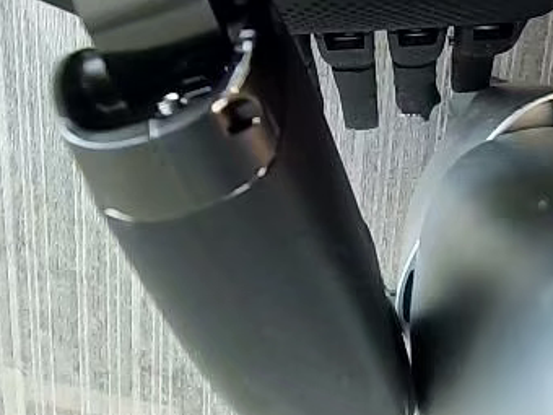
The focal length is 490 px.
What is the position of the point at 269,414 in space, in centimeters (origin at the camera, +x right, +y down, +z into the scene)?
(-0.1, 3.7, 9.3)

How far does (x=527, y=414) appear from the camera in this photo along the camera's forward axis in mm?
81

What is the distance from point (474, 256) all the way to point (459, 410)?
1.13 inches

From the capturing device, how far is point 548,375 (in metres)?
0.078

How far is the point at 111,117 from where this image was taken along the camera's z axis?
68 mm

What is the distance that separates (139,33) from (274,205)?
2.8 cm

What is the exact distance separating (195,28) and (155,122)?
1.3 cm

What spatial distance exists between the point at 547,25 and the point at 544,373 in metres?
0.604

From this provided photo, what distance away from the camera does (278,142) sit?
0.221 feet

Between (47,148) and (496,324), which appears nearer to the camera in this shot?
(496,324)

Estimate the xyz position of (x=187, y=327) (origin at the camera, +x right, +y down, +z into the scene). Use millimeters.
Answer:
(-14, 19, 84)

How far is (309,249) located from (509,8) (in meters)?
0.048

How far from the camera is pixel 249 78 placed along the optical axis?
63 millimetres

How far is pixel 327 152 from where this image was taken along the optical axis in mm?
76

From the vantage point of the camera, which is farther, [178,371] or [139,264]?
[178,371]

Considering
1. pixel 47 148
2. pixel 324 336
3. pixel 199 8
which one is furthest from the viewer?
pixel 47 148

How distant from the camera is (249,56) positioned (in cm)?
6.3

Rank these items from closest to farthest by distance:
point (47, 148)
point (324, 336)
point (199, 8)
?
1. point (199, 8)
2. point (324, 336)
3. point (47, 148)

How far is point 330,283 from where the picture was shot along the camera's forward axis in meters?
0.080

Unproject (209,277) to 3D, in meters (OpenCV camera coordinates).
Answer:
(-0.009, 0.010, 0.075)

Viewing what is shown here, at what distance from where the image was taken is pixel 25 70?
2.544ft

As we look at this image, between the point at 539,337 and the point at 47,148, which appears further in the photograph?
the point at 47,148
